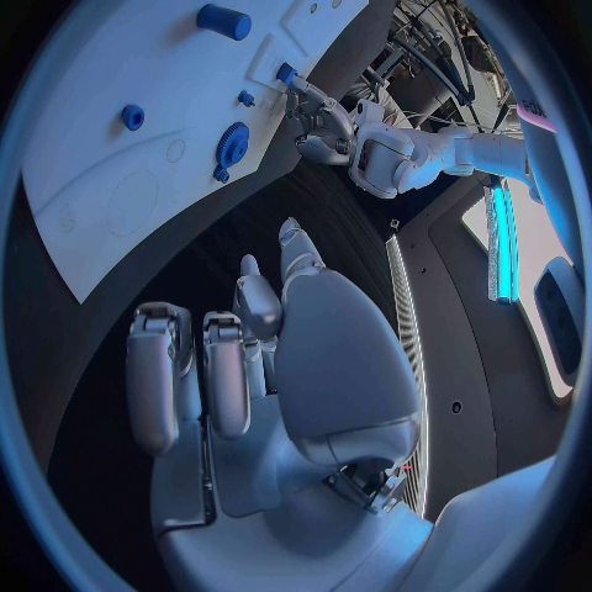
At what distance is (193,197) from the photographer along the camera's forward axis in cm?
21.2

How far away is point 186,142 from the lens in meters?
0.129

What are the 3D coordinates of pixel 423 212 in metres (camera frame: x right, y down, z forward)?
(2.207, -1.111, 2.112)

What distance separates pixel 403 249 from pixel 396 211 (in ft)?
1.818

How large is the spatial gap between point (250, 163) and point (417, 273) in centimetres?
225.2

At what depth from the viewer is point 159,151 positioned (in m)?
0.104

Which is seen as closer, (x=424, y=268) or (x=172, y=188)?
(x=172, y=188)

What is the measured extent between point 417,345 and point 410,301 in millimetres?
505

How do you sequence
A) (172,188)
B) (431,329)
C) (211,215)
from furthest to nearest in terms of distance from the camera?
(431,329) → (211,215) → (172,188)

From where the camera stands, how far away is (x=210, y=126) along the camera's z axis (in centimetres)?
14.1

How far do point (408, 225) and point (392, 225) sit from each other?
1.040ft

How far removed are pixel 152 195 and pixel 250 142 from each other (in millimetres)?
194

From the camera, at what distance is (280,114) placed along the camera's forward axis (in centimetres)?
24.8

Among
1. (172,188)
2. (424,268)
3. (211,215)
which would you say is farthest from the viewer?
(424,268)

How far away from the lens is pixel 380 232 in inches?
96.27

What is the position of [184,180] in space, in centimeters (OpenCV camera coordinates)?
(-13.7, -11.9, 16.8)

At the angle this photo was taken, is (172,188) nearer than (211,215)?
Yes

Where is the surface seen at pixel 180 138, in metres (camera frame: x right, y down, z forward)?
(-0.112, -0.129, 0.118)

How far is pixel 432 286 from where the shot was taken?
4.917ft

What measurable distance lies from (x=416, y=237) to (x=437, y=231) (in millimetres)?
350

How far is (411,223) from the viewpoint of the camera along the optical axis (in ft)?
7.424

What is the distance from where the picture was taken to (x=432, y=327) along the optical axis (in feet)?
4.274
